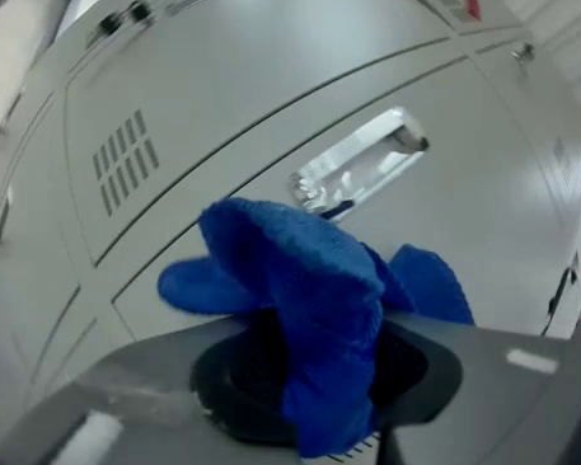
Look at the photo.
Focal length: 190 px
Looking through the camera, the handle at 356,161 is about 0.117m away.
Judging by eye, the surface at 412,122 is 0.113m from the camera.
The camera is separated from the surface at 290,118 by 0.119m.
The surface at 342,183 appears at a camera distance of 0.118m.
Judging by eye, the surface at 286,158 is 0.120m from the camera.
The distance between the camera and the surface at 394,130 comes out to 0.114m.
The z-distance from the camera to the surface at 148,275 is 0.128m.
